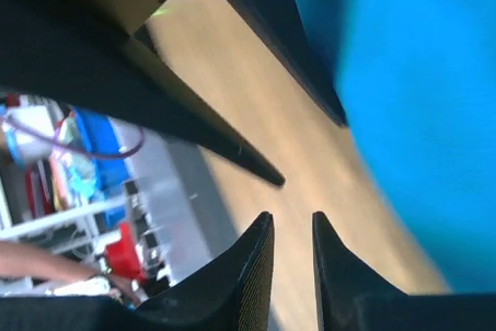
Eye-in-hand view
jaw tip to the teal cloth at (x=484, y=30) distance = 8.4 cm
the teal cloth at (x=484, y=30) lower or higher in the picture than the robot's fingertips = higher
